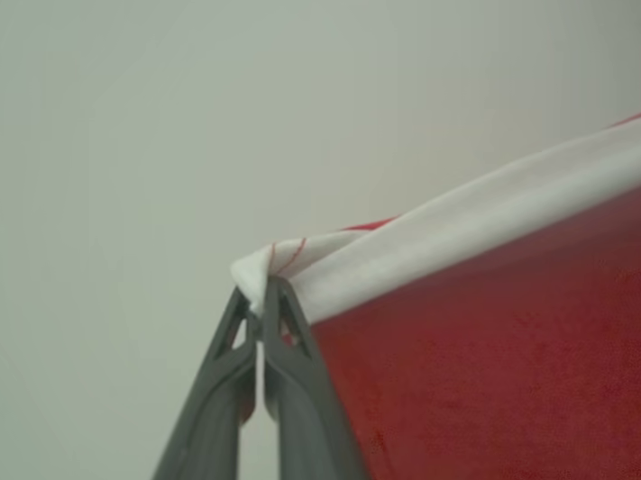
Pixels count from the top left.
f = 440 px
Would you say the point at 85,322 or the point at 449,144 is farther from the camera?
The point at 449,144
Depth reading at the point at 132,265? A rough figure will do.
13 inches
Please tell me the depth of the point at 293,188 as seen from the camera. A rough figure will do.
14 inches
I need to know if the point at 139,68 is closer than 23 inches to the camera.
Yes
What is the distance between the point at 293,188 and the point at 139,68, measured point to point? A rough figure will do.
6 inches
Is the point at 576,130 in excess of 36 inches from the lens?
No
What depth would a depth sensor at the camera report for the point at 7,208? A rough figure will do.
12 inches
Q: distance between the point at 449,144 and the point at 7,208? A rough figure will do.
14 inches
